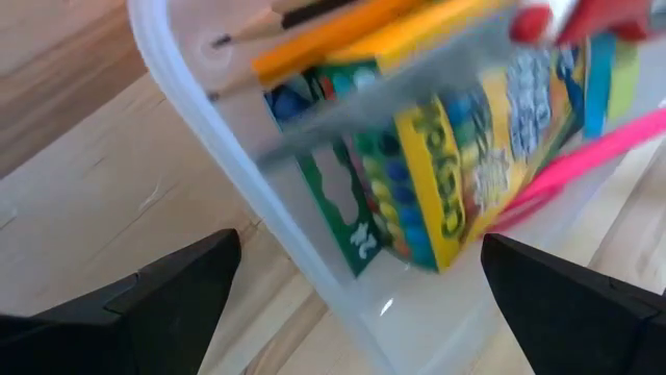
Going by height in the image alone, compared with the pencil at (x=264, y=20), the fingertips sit lower.
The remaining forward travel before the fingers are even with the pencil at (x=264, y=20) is 2.2 centimeters.
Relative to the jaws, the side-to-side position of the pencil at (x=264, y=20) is 3.3 centimeters to the left.
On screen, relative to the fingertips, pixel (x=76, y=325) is lower.
